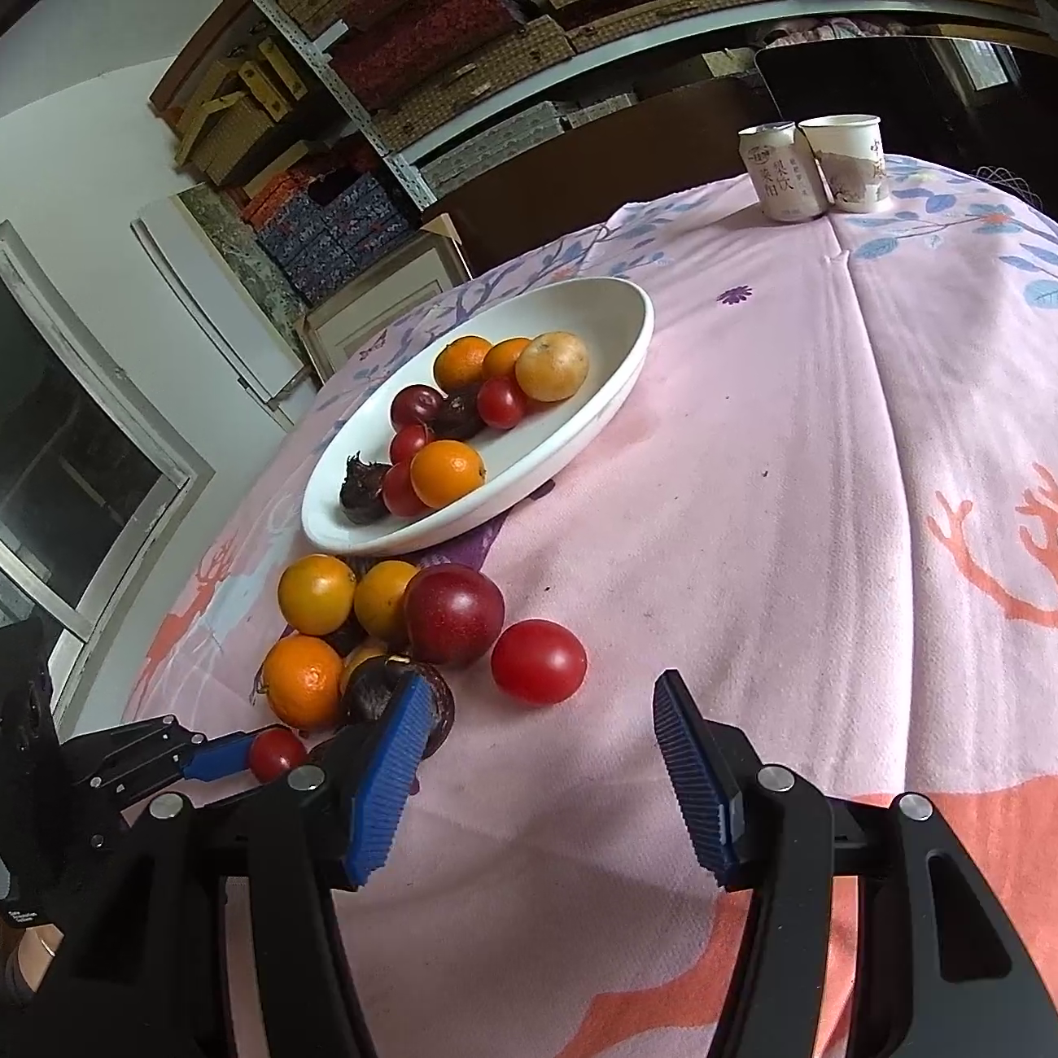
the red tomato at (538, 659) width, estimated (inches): 1.2
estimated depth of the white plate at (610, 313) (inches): 11.5
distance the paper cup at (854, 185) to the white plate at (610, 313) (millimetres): 258
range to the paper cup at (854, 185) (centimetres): 26.3
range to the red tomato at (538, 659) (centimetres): 15.5
